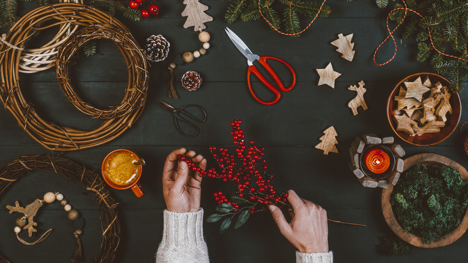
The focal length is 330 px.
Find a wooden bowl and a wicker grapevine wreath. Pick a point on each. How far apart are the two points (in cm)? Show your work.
Wooden bowl: at (426, 136), depth ≈ 84.0 cm
Wicker grapevine wreath: at (131, 65), depth ≈ 80.4 cm
Offset across the image ≈ 75.3 cm
Depth offset = 84.0 - 80.4 = 3.6 cm
Distance = √(offset across the image² + depth offset²) = √(75.3² + 3.6²) = 75.4 cm
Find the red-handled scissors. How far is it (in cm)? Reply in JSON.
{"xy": [257, 72], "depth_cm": 86.6}
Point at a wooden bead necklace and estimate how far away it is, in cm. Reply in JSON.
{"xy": [187, 60], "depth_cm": 86.3}
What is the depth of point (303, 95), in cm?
88.8
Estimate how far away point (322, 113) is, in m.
0.890
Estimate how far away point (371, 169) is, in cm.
81.9
